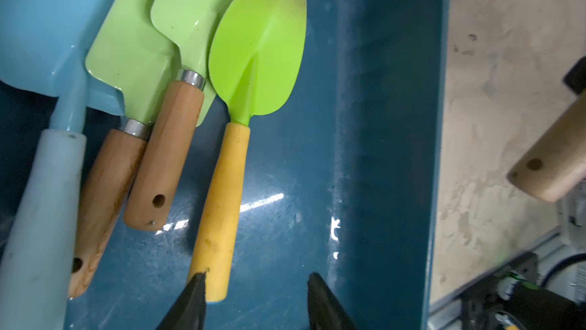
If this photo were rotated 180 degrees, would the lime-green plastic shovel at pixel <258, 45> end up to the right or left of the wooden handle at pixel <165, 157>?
Left.

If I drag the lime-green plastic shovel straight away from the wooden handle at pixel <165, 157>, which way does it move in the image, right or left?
Right.

